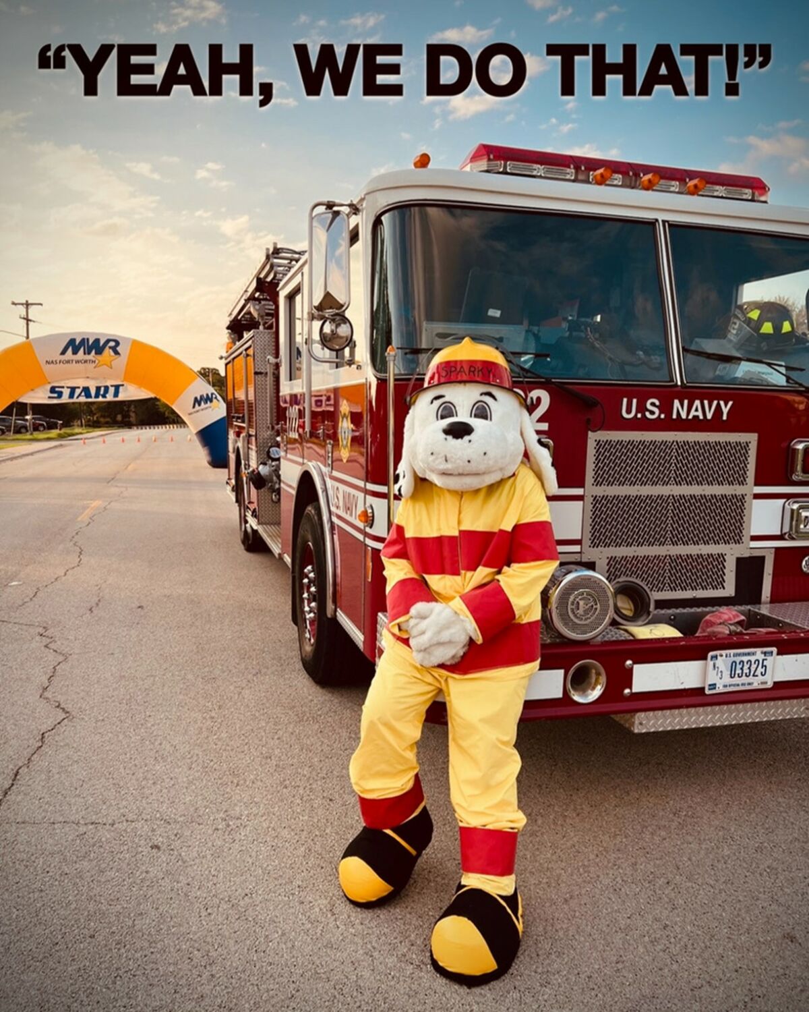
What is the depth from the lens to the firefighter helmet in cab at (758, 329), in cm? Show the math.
Edges: (727, 332), (796, 332)
True size across the view ~ 33.2 cm
Apparent size = 796 - 727 = 69 px
Focal length ~ 840 px
Depth = focal length * true size / apparent size = 840 * 33.2 / 69 = 404.2 cm
